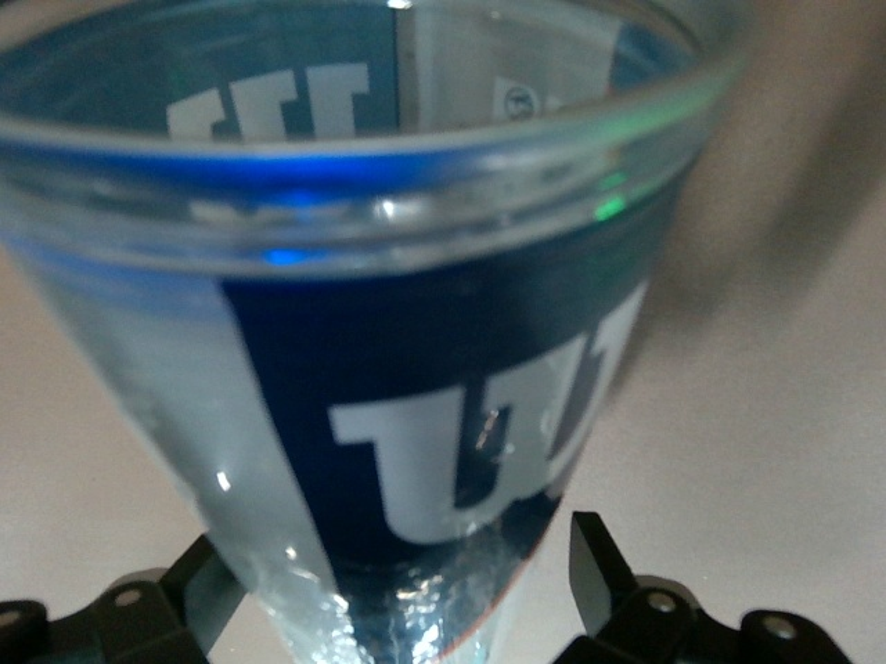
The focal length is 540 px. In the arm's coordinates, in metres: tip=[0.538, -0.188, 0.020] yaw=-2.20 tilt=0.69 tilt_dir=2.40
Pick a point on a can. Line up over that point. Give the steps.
Can: pixel (416, 346)
Spot straight below the gripper: (413, 540)
Gap right in the picture ≈ 0.004 m
Gap up in the picture ≈ 0.071 m
Picture right, in the arm's axes = (cos(yaw), sin(yaw)) = (cos(-2.20), sin(-2.20)) = (-0.589, -0.808)
Picture up, in the arm's axes = (-sin(yaw), cos(yaw)) = (0.808, -0.589)
Move = gap right × picture right + gap up × picture up = 0.004 × (-0.589, -0.808) + 0.071 × (0.808, -0.589) = (0.055, -0.045) m
Target = tip + move = (0.538, -0.188) + (0.055, -0.045) = (0.593, -0.233) m
Distance to move = √(0.055² + (-0.045)²) = 0.071 m
Lined up to begin with (within 0.02 m)? 0.071 ≥ 0.02, so no
